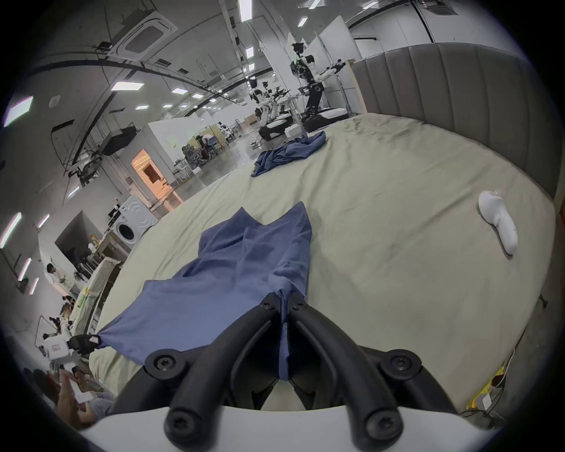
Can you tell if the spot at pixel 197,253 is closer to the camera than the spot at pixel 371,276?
no
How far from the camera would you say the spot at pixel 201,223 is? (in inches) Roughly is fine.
approx. 23in
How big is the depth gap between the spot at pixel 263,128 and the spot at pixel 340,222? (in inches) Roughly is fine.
approx. 125in
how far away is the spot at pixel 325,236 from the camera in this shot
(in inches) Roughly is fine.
approx. 11in
